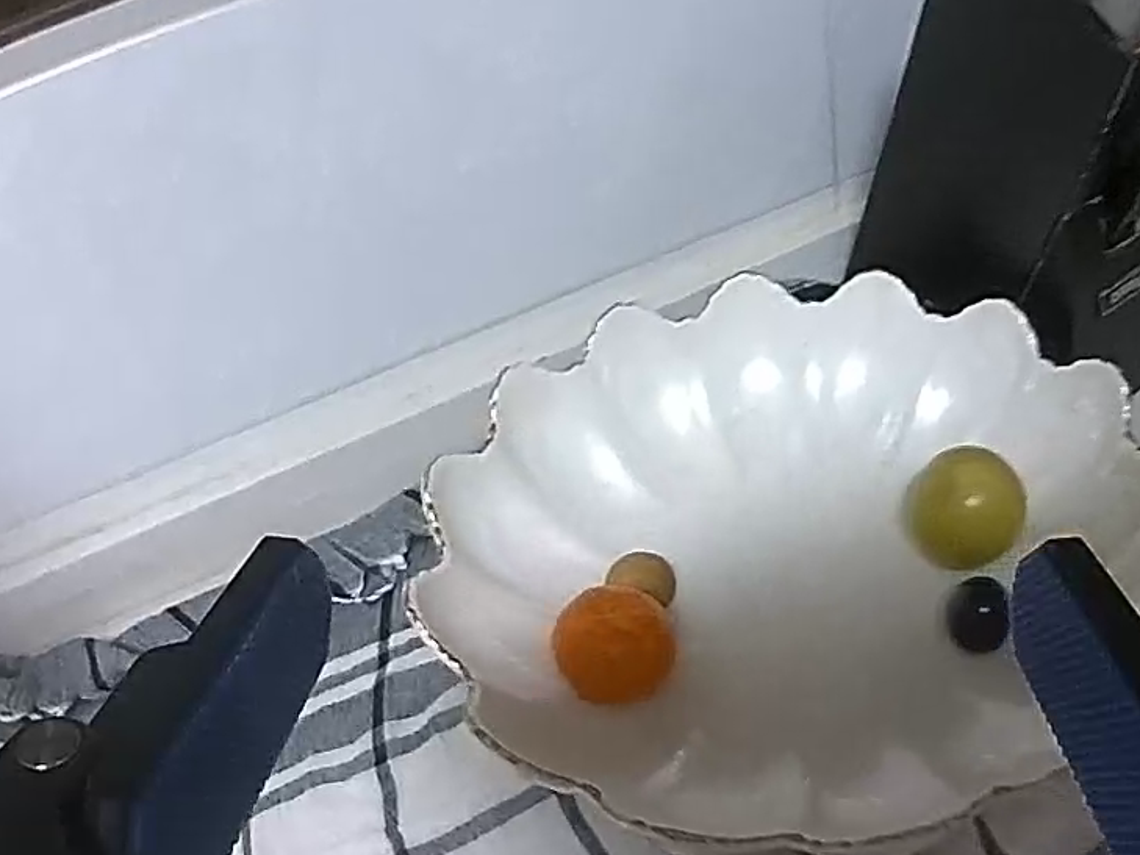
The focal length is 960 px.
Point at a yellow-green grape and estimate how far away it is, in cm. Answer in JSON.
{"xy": [964, 505], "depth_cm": 34.5}
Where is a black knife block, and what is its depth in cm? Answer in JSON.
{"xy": [1015, 82], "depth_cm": 36.6}
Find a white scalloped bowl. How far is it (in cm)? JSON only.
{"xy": [756, 441], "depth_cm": 42.9}
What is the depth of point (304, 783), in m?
0.309
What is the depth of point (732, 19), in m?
0.457
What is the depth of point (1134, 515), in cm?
31.8
